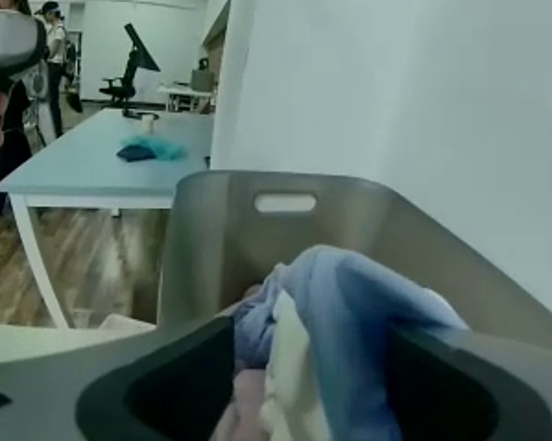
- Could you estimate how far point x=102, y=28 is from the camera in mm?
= 4102
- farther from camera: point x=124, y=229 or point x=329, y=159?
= point x=124, y=229
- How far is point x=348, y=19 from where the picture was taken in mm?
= 241
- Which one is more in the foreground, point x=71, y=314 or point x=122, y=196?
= point x=122, y=196
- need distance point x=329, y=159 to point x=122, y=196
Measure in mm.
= 645
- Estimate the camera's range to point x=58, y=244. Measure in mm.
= 1569
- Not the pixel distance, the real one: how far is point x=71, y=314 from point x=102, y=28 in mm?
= 5428
